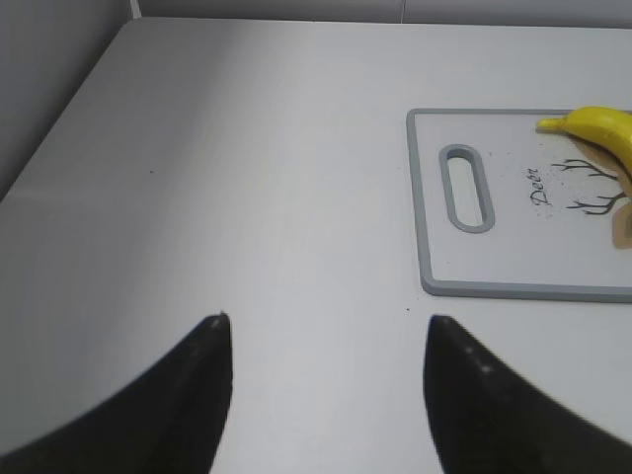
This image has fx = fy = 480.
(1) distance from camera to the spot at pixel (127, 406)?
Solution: 7.8 centimeters or so.
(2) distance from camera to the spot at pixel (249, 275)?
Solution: 40.3 centimeters or so.
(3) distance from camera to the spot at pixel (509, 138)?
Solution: 49.3 centimeters or so.
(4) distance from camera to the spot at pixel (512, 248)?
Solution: 40.7 centimeters or so.
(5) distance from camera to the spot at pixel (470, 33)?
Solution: 63.3 centimeters or so.
